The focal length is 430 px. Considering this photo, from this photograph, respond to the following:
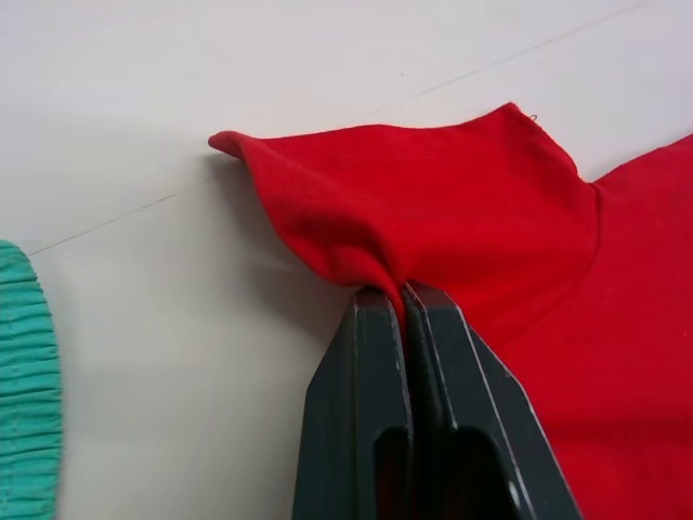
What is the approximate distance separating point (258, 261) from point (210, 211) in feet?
0.083

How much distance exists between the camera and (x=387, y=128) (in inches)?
5.43

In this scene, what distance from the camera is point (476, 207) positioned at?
0.126 m

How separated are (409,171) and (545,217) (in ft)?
0.140

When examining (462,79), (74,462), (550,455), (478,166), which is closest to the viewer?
(550,455)

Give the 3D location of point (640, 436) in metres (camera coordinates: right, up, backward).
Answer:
(0.068, -0.041, -0.096)

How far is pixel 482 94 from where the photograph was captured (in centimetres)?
18.9

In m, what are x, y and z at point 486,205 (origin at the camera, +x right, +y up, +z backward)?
(0.042, 0.016, -0.128)

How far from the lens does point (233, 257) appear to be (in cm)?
12.3

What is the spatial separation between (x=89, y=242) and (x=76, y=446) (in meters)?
0.057

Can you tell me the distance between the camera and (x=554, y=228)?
12.4 cm

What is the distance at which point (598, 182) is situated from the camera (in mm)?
146

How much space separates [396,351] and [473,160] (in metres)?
0.095

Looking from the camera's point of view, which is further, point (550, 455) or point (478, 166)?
point (478, 166)

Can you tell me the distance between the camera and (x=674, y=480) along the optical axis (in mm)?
91

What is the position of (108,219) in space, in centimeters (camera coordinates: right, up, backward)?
(-7.2, 1.2, -12.9)

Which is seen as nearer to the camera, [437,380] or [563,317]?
[437,380]

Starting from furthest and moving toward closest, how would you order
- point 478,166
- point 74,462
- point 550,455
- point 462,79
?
point 462,79 > point 478,166 > point 74,462 > point 550,455

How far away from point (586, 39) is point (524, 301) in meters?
0.193

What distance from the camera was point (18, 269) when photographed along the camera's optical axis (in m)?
0.108

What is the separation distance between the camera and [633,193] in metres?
0.140

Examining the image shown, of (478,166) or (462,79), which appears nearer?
(478,166)
